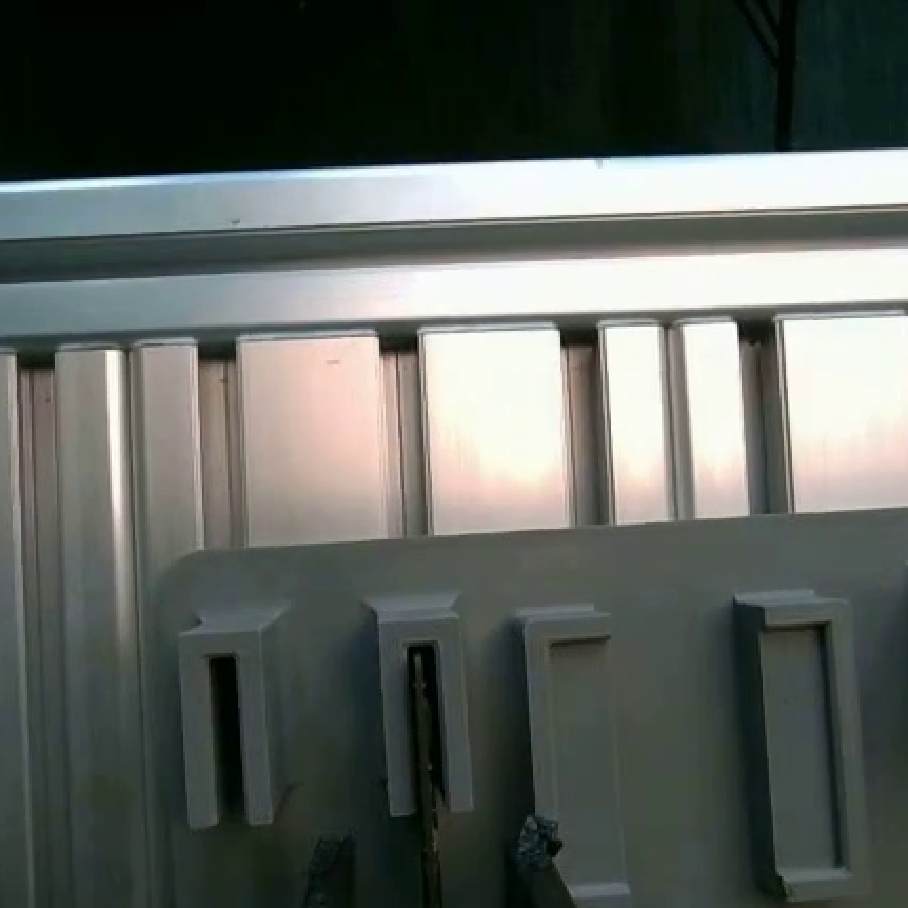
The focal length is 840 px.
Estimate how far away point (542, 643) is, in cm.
16.3
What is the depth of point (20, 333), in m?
0.181
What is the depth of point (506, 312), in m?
0.183
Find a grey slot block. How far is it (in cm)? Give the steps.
Position in the image: (799, 668)
Edge pixels: (791, 590), (813, 897)
Apparent size = sqrt((813 - 791)^2 + (897 - 590)^2) = 308 px
Physical size: about 6.0 cm
Distance from the camera = focal length * physical size / apparent size = 840 * 6.0 / 308 = 16.4 cm
